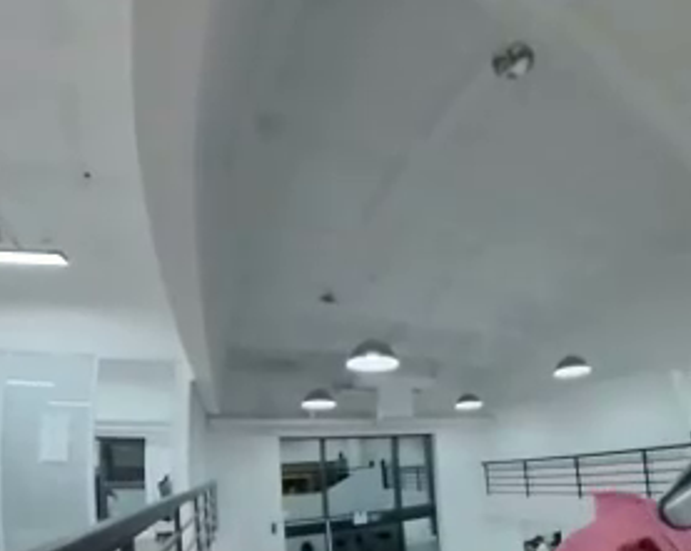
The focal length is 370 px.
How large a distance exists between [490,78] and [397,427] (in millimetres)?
7355

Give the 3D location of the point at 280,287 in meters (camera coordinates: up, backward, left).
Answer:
(-0.160, -5.621, 0.893)

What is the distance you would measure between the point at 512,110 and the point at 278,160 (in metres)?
2.016

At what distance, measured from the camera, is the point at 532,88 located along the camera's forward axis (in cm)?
264.8

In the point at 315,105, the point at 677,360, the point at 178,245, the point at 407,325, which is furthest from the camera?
the point at 407,325

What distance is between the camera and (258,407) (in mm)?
7664

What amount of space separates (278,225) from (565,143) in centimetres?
298.5

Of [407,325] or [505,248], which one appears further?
[407,325]

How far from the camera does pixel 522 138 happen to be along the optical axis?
3059mm

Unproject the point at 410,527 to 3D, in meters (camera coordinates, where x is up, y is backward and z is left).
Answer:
(-5.836, -7.623, -1.128)

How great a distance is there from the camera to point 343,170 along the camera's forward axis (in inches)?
145.33

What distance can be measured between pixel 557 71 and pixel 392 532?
8.961 metres

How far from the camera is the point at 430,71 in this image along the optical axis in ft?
8.926

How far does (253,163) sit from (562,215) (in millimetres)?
3125

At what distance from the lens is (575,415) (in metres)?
5.901

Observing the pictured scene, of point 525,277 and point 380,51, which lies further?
point 525,277

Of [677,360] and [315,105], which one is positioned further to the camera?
[677,360]

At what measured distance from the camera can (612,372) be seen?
5244mm

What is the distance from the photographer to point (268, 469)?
734.8 centimetres

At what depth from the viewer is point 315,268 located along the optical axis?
5.159 meters

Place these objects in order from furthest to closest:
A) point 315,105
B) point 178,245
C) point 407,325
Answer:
point 407,325 > point 315,105 > point 178,245

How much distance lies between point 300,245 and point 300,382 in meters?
4.177

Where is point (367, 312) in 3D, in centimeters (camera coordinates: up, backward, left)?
(-58.4, -621.6, -34.1)
